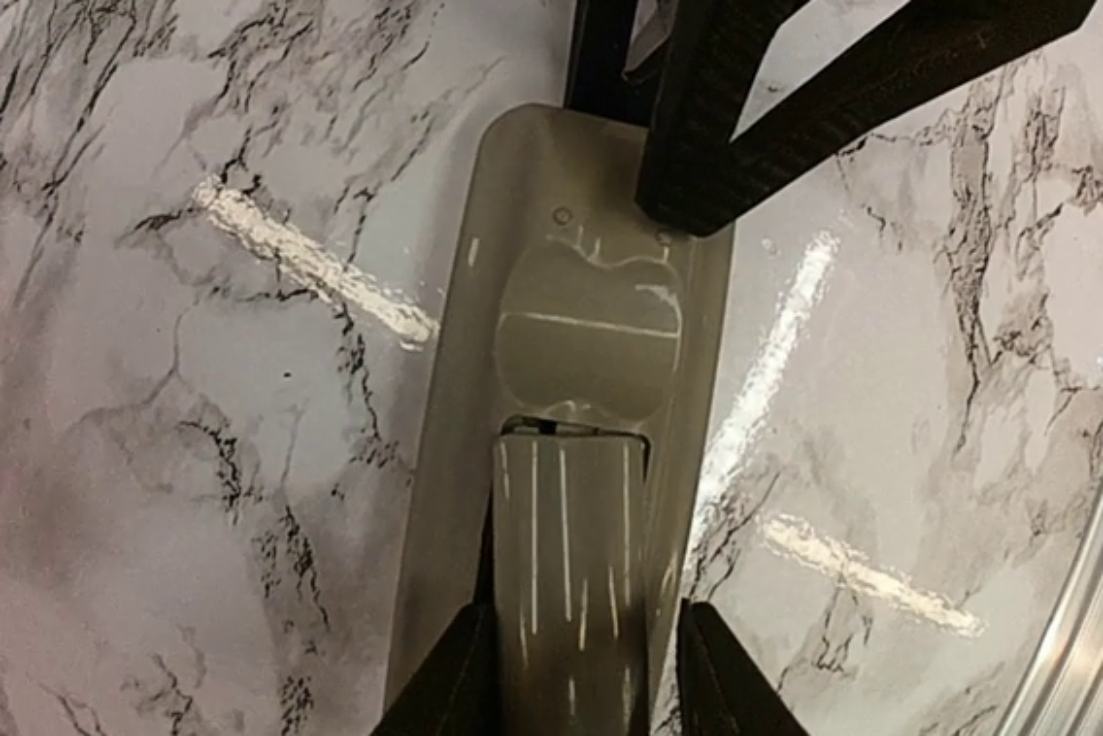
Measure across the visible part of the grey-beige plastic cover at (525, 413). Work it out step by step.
Actual size ≈ 4.7 cm
Edges: (429, 398), (701, 443)
Size in the image = √((701 - 429)² + (443 - 398)²) = 276 px
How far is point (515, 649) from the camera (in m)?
0.083
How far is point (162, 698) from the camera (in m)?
0.099
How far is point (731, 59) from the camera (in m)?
0.080
